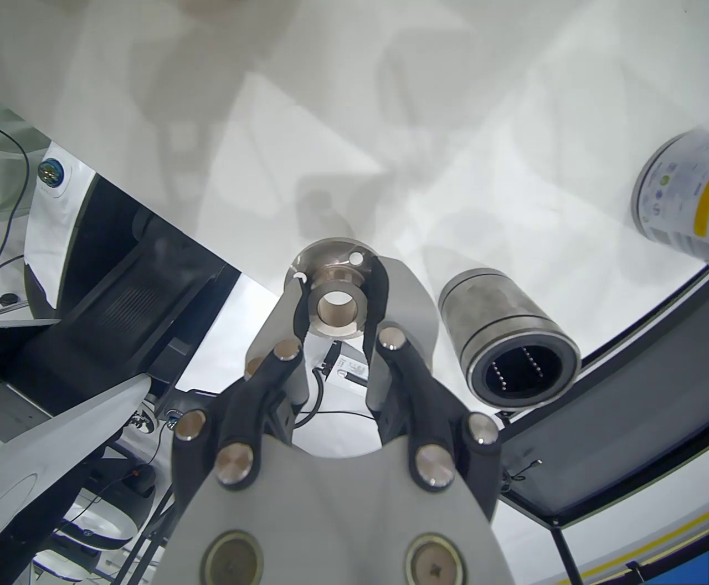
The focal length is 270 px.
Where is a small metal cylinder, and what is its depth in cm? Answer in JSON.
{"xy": [518, 360], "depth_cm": 14.1}
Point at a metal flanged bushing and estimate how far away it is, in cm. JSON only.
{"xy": [335, 267], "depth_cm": 12.6}
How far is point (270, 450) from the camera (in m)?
0.062
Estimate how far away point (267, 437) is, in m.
0.065
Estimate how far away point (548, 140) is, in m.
0.135
